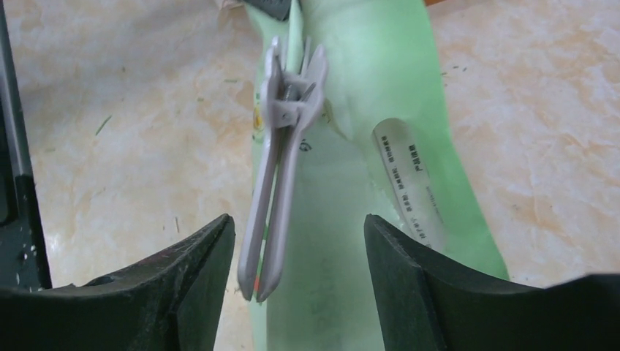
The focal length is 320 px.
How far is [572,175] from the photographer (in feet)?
1.025

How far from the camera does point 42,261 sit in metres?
0.304

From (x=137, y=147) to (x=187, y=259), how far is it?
11.50 inches

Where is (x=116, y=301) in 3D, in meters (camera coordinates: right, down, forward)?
(-0.036, 0.023, 0.058)

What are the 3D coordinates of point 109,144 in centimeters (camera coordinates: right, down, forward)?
(-21.7, -3.6, 33.9)

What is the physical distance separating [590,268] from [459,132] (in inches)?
6.68

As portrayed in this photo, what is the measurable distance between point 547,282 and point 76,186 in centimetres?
47.0

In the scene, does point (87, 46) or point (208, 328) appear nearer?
point (208, 328)

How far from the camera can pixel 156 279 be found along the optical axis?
2.95 inches

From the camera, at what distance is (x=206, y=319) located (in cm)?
11.0

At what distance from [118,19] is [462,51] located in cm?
41.7

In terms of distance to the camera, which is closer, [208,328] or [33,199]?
[208,328]

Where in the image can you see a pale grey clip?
(281,168)

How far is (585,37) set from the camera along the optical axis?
14.15 inches

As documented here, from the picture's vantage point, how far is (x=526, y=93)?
13.42 inches

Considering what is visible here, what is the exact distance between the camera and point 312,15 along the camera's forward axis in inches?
7.73

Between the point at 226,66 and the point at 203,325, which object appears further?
the point at 226,66

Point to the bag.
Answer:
(366, 88)

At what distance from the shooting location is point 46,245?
309mm
